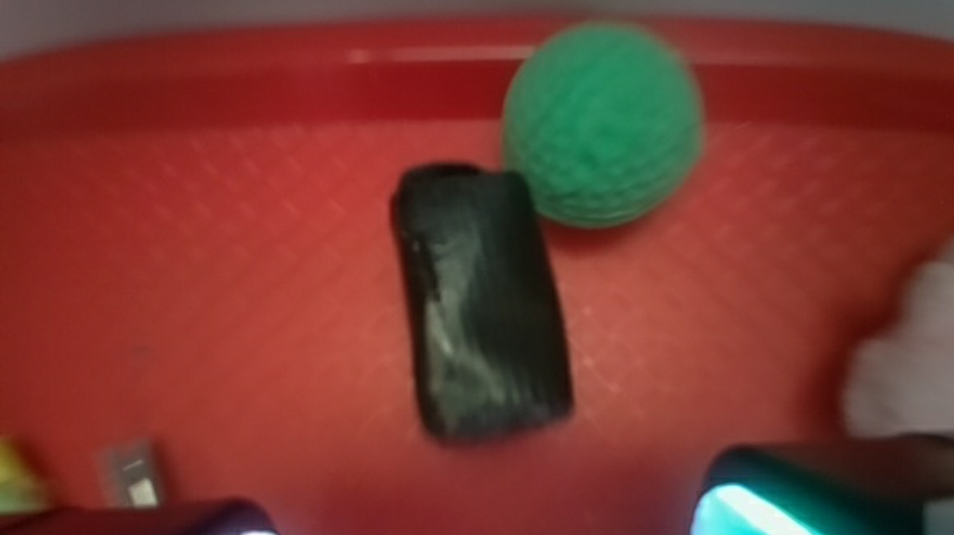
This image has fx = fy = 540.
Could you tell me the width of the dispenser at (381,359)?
Not in view
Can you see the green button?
No
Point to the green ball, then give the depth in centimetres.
(606,123), 9.4 cm
